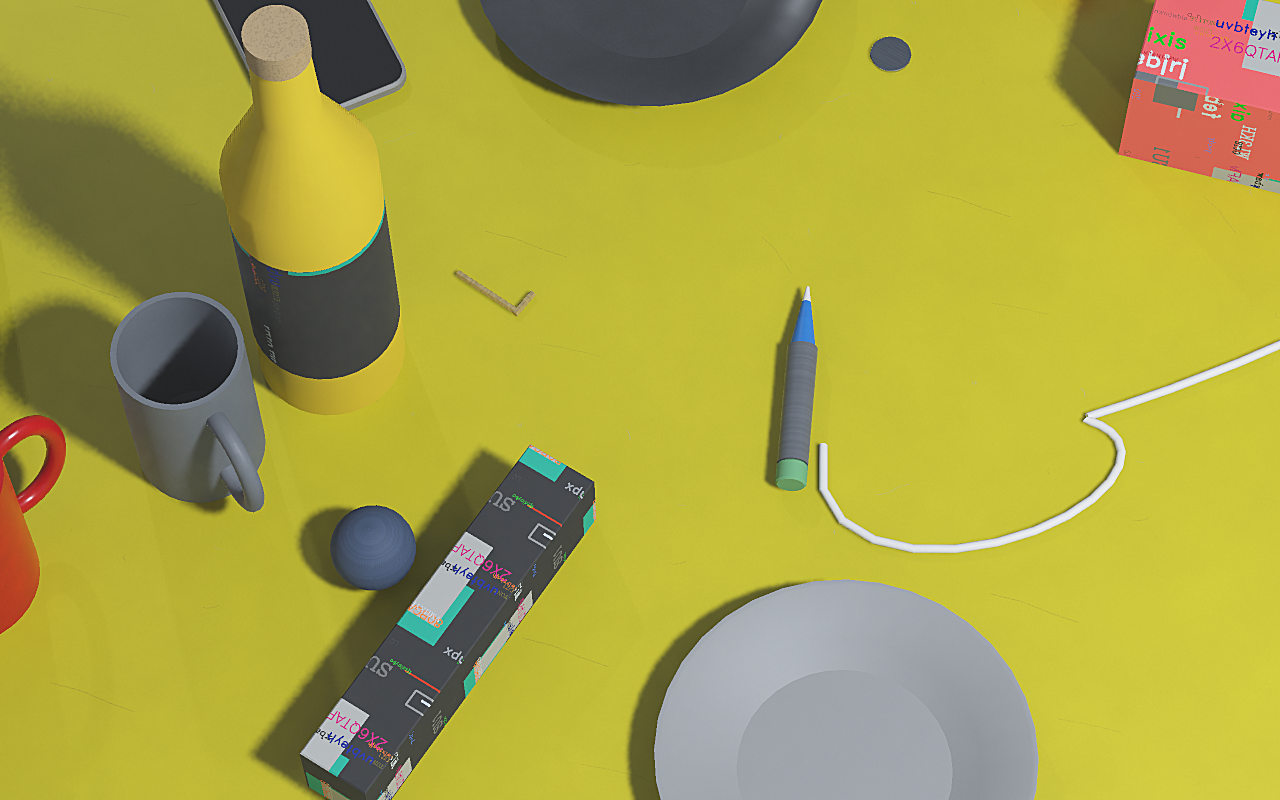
What distance separates the ball @ column 373, row 547 from the camera?
Approximately 1.81 m
Pixel column 644, row 549 from the box @ column 451, row 631, distance?
Approximately 0.12 m
Quick one: depth of the hex key @ column 495, row 296?
Approximately 1.92 m
Distance of the box @ column 451, row 631 from camera < 4 m? Return a boolean.
True
